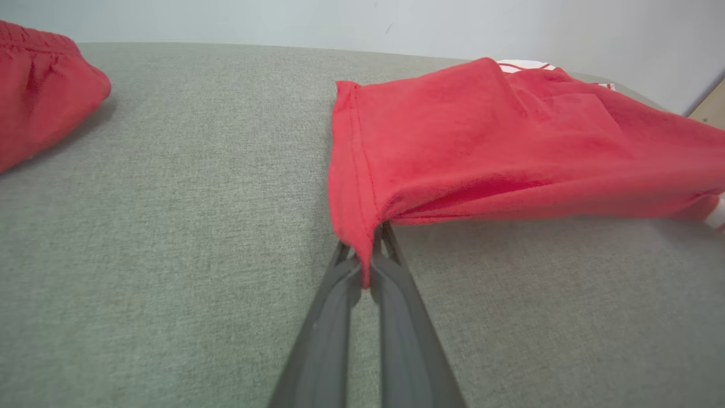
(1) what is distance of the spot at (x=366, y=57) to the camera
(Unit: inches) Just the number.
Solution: 13.4
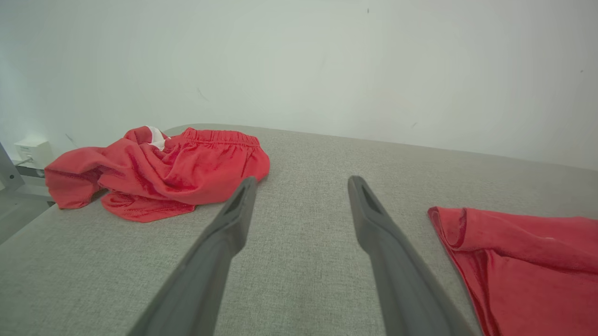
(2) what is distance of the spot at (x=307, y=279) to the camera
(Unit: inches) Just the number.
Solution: 7.7
